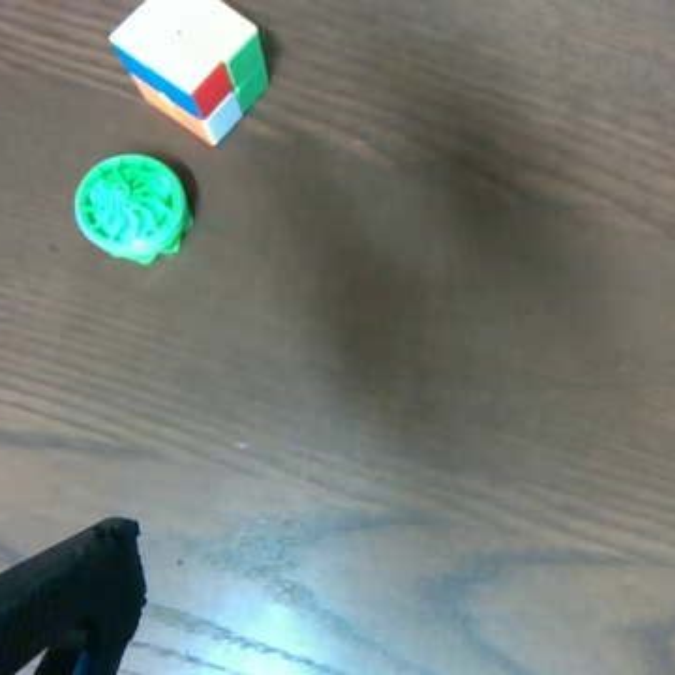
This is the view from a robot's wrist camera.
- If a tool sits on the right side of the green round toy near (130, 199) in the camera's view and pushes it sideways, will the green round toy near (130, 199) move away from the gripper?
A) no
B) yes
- B
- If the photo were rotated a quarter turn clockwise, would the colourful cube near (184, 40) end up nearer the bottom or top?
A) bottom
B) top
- B
